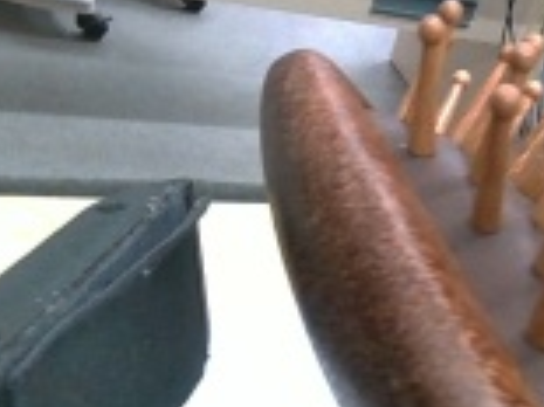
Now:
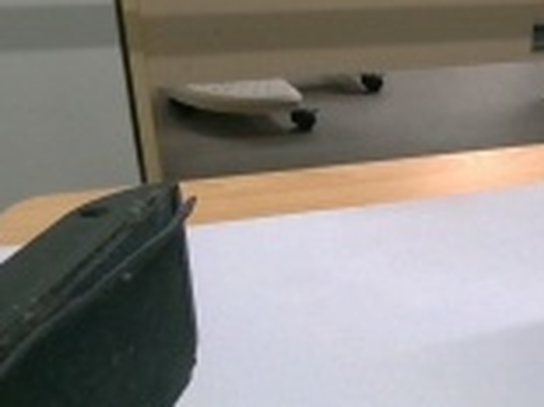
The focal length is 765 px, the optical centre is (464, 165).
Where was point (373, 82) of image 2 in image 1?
[194, 2]
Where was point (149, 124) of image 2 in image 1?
out of view
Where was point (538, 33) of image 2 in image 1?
out of view
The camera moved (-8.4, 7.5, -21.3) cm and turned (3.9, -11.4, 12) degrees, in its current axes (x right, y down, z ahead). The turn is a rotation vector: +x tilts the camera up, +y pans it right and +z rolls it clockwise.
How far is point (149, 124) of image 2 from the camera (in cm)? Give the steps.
Same point in image 1: out of view, so can't triangulate
Estimated depth ≈ 141.3 cm
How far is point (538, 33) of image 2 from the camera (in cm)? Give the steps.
Same point in image 1: out of view, so can't triangulate
Estimated depth ≈ 163.7 cm
